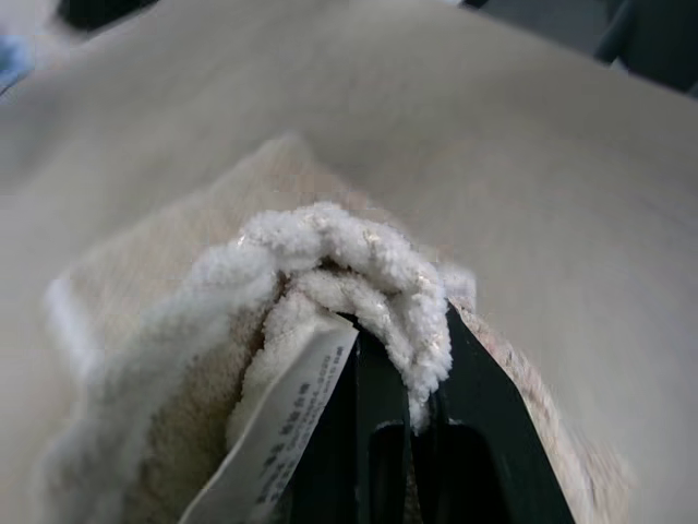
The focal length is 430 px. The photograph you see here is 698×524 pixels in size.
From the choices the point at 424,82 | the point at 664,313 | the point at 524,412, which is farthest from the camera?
the point at 424,82

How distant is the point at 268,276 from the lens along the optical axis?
73 mm

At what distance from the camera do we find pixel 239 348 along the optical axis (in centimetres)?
7.1

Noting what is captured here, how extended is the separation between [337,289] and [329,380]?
0.016m

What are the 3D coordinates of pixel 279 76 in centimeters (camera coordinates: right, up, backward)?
(-3.8, 9.9, -22.5)

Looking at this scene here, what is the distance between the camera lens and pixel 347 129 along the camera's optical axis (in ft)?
0.667

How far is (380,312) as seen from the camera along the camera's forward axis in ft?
0.227

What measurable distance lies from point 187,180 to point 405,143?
0.335ft

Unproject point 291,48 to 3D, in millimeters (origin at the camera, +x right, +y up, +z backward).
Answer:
(-33, 119, -235)

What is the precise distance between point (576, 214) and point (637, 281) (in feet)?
0.109

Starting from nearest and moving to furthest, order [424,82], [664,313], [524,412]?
[524,412]
[664,313]
[424,82]

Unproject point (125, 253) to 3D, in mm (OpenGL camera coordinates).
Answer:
(-96, 5, -182)

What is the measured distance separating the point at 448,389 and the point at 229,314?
0.119 ft

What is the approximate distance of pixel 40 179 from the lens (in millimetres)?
213

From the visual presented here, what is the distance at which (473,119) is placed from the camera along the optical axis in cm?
19.7

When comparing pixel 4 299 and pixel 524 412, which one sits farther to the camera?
pixel 4 299

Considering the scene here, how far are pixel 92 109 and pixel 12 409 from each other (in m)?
0.158

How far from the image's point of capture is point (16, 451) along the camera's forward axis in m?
0.153

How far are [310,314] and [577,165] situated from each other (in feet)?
0.517

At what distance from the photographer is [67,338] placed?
16.9 centimetres

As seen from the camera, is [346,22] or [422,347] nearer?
[422,347]

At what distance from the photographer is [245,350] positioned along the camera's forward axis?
0.072 m

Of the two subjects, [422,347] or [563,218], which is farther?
[563,218]
